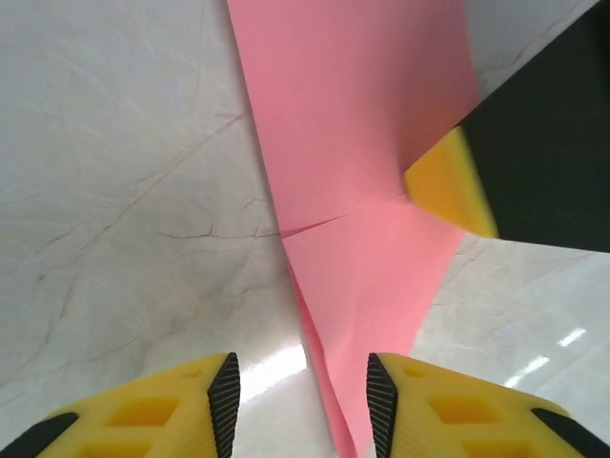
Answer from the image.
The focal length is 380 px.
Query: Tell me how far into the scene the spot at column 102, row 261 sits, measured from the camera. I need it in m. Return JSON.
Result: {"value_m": 0.113}
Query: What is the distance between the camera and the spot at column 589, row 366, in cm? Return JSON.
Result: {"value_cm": 18.3}
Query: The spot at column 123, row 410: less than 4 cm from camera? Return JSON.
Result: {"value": false}
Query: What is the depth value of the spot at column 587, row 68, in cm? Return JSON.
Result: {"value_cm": 8.3}
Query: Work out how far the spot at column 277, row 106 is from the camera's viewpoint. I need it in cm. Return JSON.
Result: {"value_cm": 12.7}
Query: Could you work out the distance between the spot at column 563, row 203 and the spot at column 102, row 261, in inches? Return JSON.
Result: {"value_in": 5.1}
